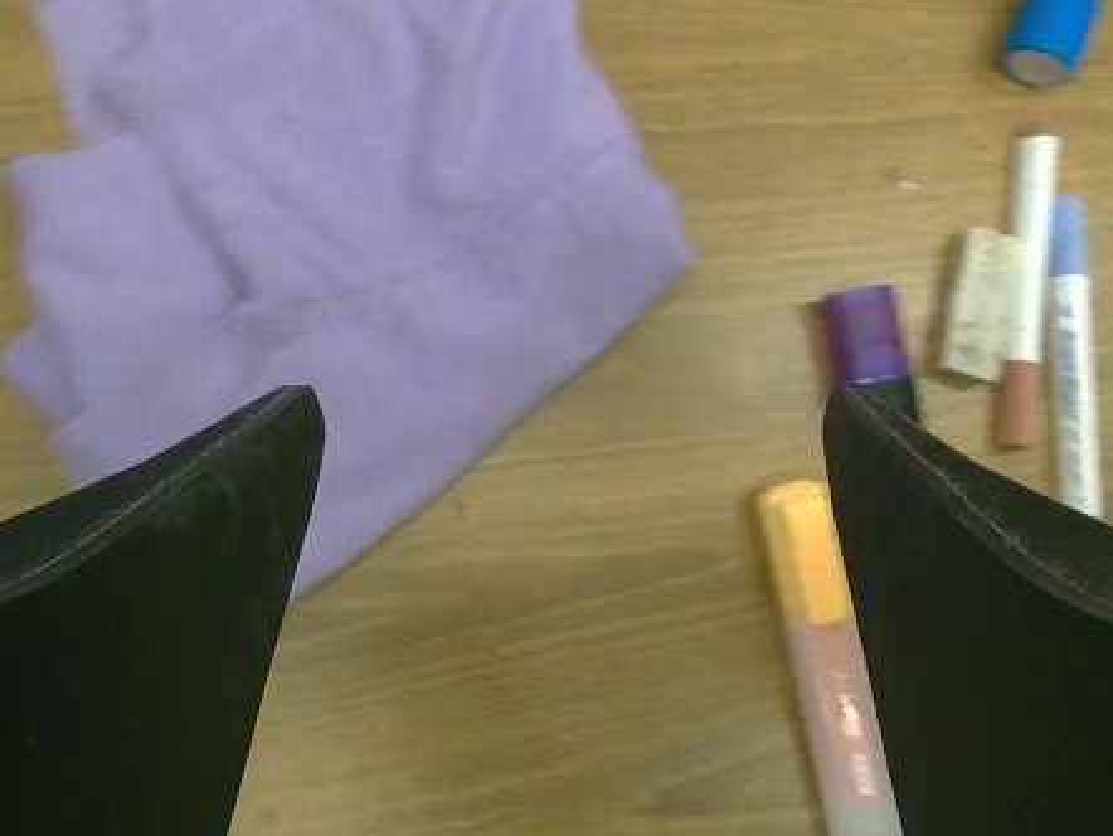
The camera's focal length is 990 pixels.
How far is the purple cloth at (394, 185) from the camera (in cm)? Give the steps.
True span ≈ 18.1 cm
Edges: (30, 297), (622, 116)
Apparent span = √((622 − 30)² + (297 − 116)²) = 619 px
Distance from the camera = focal length × true span / apparent span = 990 × 18.1 / 619 = 28.9 cm
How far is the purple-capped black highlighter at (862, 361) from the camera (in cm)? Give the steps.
True span ≈ 2.4 cm
Edges: (835, 367), (904, 353)
Apparent span = √((904 − 835)² + (367 − 353)²) = 70 px
Distance from the camera = focal length × true span / apparent span = 990 × 2.4 / 70 = 33.9 cm
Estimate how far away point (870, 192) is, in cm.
36.2
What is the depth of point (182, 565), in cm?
10.4
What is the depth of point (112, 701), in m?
0.09
